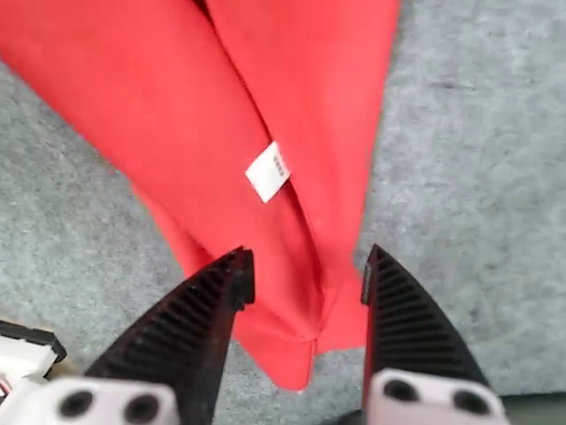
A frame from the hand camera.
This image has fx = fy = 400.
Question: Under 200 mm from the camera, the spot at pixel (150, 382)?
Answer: yes

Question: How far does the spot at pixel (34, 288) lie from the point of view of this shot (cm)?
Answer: 22.4 cm

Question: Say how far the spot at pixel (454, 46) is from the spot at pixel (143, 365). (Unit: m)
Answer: 0.147 m

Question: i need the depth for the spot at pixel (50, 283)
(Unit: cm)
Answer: 22.2 cm

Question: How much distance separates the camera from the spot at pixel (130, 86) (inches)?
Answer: 6.1 in

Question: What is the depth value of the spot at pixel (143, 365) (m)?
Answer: 0.084 m

